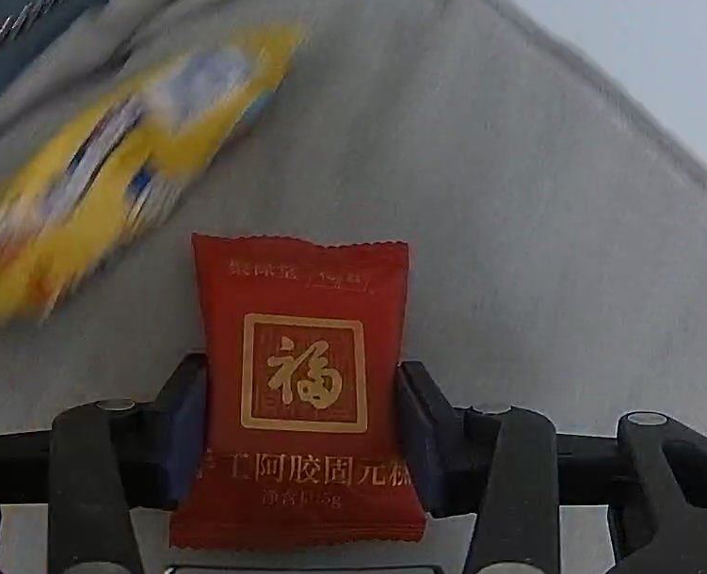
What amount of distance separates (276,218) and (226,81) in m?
0.040

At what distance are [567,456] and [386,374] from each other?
0.044 metres

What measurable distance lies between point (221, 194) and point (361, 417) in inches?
3.53

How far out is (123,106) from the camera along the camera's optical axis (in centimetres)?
17.8

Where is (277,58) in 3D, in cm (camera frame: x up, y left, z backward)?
(6.5, 2.1, -19.1)

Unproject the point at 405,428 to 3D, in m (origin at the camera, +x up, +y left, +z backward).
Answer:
(-0.025, -0.009, -0.121)

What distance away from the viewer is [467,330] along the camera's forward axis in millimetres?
183

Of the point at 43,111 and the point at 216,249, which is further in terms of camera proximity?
the point at 43,111

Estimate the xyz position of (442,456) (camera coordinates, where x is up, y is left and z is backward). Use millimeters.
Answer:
(-24, -13, -98)

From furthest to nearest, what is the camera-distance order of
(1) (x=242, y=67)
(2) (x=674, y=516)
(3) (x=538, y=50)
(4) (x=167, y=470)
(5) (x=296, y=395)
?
(3) (x=538, y=50) → (1) (x=242, y=67) → (5) (x=296, y=395) → (4) (x=167, y=470) → (2) (x=674, y=516)

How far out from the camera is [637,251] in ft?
0.634

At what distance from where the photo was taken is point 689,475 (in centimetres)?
8.3

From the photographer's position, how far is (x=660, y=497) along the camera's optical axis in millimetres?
73

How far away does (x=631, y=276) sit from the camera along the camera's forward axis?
0.625ft

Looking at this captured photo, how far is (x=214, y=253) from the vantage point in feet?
0.435

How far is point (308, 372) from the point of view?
0.415ft

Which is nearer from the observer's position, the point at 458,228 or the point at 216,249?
the point at 216,249

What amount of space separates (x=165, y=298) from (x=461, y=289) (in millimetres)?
78

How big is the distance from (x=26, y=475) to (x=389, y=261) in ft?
0.254

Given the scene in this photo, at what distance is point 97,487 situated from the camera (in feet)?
0.243

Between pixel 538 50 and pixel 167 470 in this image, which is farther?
pixel 538 50

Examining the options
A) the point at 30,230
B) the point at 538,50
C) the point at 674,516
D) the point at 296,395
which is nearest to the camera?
the point at 674,516

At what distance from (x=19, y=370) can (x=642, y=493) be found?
0.506 ft
